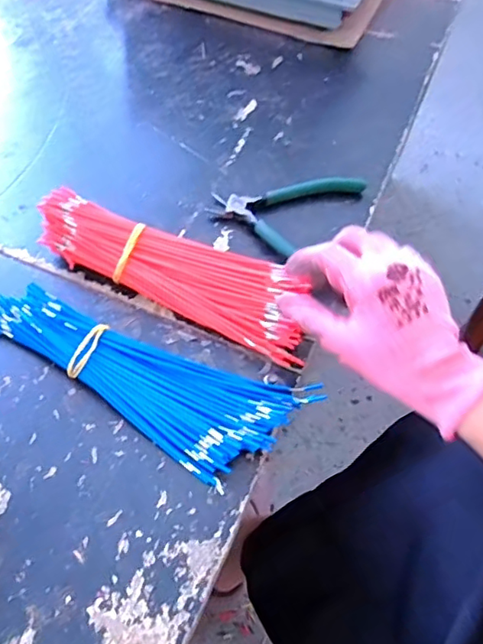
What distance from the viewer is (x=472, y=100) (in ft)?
5.14

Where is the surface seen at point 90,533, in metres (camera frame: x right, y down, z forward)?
(-0.106, 0.148, 0.364)

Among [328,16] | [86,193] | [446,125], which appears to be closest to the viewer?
[86,193]

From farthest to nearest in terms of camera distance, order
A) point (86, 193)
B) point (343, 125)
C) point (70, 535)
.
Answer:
point (343, 125)
point (86, 193)
point (70, 535)

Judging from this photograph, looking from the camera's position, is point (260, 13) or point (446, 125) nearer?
point (260, 13)

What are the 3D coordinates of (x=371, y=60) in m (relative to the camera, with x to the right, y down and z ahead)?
(0.147, -0.302, 0.722)

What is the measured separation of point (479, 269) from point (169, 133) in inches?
35.97

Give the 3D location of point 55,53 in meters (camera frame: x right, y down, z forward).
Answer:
(-0.225, -0.314, 0.685)

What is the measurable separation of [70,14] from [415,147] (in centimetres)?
96.6

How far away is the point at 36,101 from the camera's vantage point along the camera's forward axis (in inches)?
24.77

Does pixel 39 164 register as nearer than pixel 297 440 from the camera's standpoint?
Yes

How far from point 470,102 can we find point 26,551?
61.77 inches

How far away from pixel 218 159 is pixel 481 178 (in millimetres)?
1069

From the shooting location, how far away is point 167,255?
1.579 ft

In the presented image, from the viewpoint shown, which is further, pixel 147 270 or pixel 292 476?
pixel 292 476

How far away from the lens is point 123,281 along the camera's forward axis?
474 mm

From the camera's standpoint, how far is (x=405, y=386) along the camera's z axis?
0.37 meters

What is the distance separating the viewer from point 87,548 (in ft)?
1.18

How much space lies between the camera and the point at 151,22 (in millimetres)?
736

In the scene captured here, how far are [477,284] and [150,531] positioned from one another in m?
1.08

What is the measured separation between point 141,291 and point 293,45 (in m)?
0.42

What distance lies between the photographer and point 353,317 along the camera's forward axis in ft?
1.25

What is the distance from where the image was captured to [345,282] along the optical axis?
1.262 feet
